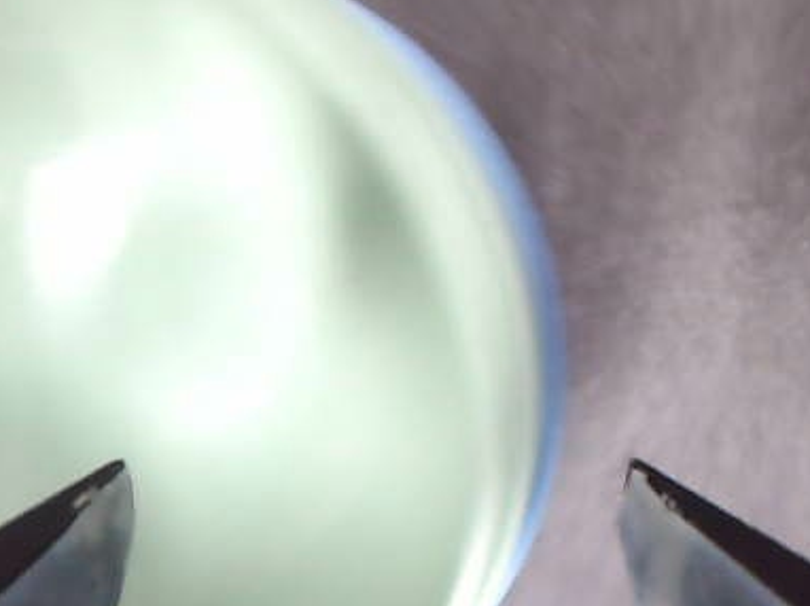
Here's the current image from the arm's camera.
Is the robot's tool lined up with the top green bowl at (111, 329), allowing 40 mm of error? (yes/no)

No.

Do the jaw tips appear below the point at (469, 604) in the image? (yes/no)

No.

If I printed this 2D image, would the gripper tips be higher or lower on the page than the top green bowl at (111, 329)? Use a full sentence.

In the 2D image, the gripper tips appear lower than the top green bowl at (111, 329).

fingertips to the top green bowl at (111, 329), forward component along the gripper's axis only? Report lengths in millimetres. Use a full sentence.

The axial distance from the jaws to the top green bowl at (111, 329) is 69 mm.

